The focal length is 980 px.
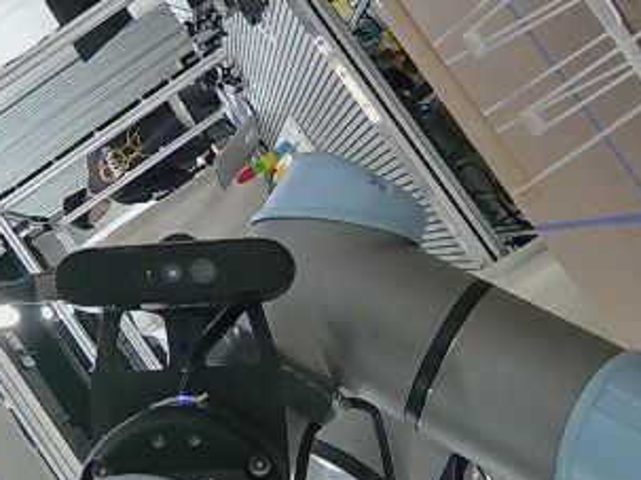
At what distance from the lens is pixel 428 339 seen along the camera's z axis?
1.425 feet

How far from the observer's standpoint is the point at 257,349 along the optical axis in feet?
1.26

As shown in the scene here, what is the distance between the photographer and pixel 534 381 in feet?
1.37

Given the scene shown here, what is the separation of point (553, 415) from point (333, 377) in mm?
99

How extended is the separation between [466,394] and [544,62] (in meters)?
0.67

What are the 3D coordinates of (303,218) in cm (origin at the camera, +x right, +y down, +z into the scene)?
(-0.8, -1.0, 46.5)

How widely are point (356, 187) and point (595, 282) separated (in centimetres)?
97.1

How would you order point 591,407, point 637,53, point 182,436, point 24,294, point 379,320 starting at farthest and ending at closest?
point 637,53, point 379,320, point 591,407, point 24,294, point 182,436

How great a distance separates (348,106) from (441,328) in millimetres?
1779

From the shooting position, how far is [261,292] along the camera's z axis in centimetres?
35.6

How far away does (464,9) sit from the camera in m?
1.14

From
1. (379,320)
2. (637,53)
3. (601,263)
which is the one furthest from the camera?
(601,263)

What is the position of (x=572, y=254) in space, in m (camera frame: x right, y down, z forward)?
(0.336, 0.019, 1.365)

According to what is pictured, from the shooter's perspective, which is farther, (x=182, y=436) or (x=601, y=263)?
(x=601, y=263)

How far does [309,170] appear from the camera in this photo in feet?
1.56

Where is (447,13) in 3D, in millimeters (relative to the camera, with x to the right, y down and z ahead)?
(152, -273, 1196)

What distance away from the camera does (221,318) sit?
1.218ft

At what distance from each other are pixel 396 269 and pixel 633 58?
492 mm

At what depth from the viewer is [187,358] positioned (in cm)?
37.1

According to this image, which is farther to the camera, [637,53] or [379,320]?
[637,53]

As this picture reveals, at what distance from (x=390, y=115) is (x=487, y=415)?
1622 mm

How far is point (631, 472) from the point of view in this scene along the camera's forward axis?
0.40m

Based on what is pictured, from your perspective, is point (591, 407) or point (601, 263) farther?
point (601, 263)
